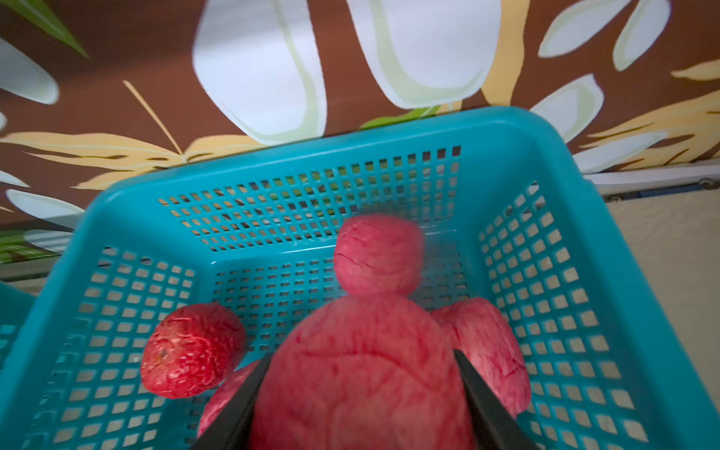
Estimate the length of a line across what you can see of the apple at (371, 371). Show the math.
True span: about 5.7 cm
Edge pixels: (267, 371), (459, 371)
Span in pixels = 459 - 267 = 192 px
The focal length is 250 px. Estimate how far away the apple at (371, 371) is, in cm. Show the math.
Distance from the camera = focal length * true span / span in pixels = 250 * 5.7 / 192 = 7.4 cm
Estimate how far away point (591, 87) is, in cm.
17.9
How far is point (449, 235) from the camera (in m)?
0.243
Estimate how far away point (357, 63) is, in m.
0.157
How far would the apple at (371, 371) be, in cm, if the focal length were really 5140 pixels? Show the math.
Distance from the camera = focal length * true span / span in pixels = 5140 * 5.7 / 192 = 152.6 cm
